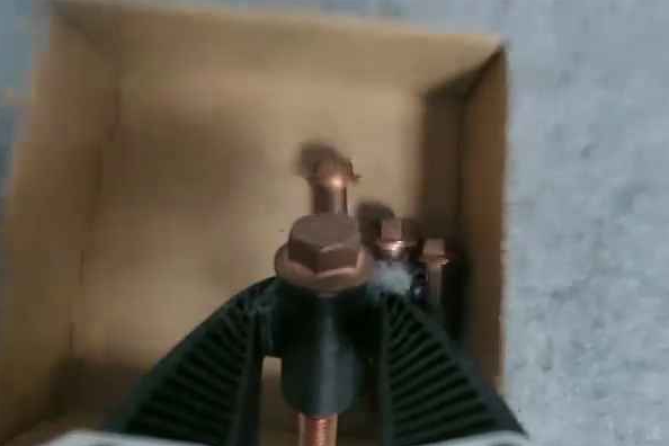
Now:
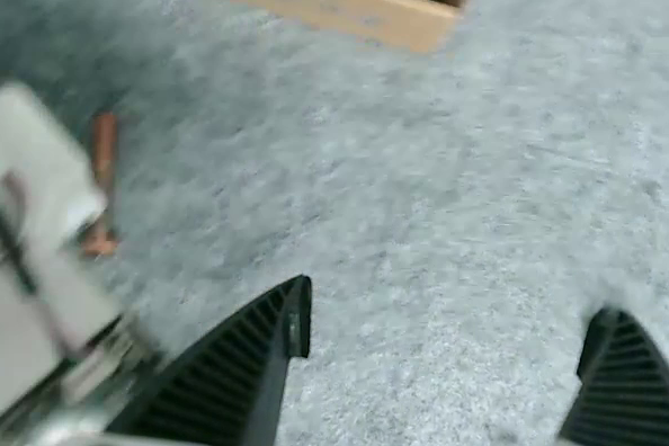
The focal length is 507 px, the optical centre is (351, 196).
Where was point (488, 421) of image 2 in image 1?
out of view
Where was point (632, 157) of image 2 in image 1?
out of view
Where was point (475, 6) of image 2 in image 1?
[533, 355]
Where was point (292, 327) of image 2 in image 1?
on the gripper
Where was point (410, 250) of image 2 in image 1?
out of view
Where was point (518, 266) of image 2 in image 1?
out of view
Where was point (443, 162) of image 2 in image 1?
out of view
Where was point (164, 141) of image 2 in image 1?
out of view
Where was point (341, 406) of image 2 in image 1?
out of view
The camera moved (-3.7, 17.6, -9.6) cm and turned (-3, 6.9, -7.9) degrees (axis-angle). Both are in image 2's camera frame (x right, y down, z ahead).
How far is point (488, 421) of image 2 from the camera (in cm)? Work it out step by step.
Same point in image 1: out of view, so can't triangulate
Depth by eye: about 28.8 cm
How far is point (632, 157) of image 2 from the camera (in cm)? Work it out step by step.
Same point in image 1: out of view, so can't triangulate
Depth by eye: about 31.7 cm
